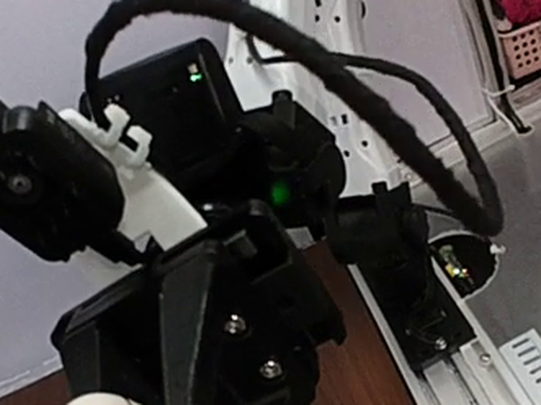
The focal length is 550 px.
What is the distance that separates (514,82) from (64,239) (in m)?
0.732

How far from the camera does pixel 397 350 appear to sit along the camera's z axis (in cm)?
51.4

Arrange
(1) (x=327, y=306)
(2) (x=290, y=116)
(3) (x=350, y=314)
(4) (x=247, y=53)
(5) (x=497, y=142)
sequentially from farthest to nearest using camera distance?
1. (5) (x=497, y=142)
2. (3) (x=350, y=314)
3. (4) (x=247, y=53)
4. (2) (x=290, y=116)
5. (1) (x=327, y=306)

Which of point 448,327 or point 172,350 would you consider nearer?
point 172,350

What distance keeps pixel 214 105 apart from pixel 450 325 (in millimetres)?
355

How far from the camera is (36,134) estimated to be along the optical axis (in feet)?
0.465

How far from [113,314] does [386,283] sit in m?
0.382

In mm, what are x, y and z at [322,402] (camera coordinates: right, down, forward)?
(52, 192, 505)

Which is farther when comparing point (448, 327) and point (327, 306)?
point (448, 327)

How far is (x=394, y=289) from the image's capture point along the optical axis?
525mm

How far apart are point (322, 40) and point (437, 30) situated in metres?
0.314

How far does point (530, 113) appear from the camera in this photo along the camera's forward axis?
2.282 feet

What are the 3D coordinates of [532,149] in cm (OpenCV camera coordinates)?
(33.1, -7.0, 64.3)

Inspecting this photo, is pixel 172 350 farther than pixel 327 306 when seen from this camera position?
No

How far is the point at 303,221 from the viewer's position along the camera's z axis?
11.88 inches

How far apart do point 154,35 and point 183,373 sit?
0.523 meters

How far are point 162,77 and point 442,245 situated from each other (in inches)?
17.27

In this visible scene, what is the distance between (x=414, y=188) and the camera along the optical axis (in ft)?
2.233

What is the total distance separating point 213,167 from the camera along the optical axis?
9.90 inches

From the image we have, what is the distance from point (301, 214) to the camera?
0.983 ft

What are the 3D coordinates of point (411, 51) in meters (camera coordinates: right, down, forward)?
(0.177, -0.189, 0.659)

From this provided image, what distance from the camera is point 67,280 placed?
2.372ft

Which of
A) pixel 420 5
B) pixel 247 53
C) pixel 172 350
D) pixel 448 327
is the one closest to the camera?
pixel 172 350
